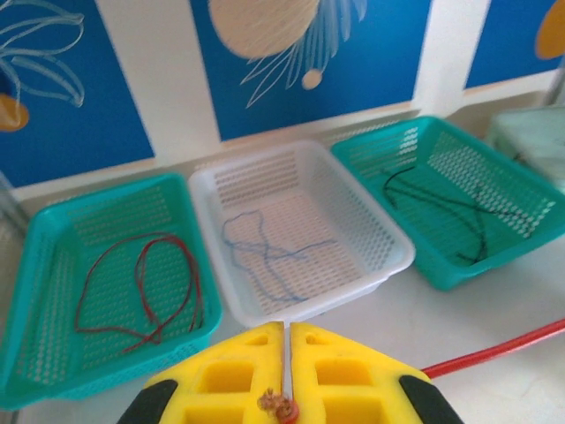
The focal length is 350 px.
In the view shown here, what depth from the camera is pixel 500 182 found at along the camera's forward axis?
0.618 m

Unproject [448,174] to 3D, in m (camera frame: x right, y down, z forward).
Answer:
(0.343, -0.076, 0.714)

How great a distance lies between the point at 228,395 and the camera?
6.1cm

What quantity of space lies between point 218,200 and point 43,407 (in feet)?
1.343

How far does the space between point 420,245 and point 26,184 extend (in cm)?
67.0

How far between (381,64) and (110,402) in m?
0.710

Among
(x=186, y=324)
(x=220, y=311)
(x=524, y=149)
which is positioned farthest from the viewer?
(x=524, y=149)

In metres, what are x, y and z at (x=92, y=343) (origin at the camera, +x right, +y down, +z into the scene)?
(-0.288, 0.199, 0.520)

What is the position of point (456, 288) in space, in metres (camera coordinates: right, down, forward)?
(0.276, 0.122, 0.548)

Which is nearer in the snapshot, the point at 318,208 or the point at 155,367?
the point at 155,367

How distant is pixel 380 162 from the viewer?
738mm

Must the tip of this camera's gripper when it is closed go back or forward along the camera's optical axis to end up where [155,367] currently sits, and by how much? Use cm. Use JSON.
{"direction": "forward", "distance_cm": 35.9}

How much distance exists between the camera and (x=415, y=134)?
0.736 meters

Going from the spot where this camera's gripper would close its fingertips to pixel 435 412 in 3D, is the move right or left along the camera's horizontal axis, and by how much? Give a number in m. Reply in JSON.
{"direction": "right", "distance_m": 0.023}

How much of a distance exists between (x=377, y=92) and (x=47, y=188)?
65.6 cm

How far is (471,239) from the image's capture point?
2.000ft

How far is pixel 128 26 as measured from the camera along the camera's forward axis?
502 mm

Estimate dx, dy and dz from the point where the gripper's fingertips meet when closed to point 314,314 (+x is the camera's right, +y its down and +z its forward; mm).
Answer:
(46, 120, 428)

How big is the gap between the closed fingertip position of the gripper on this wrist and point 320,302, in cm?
34.5

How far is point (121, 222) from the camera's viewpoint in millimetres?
651

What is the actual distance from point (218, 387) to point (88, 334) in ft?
1.838

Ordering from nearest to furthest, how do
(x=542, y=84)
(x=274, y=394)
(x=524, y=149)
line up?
(x=274, y=394) → (x=524, y=149) → (x=542, y=84)

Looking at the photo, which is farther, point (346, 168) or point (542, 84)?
point (542, 84)

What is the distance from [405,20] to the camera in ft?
2.023

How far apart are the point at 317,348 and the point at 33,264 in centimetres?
58.5

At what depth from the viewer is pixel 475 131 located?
0.850 meters

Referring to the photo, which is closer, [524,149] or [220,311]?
[220,311]
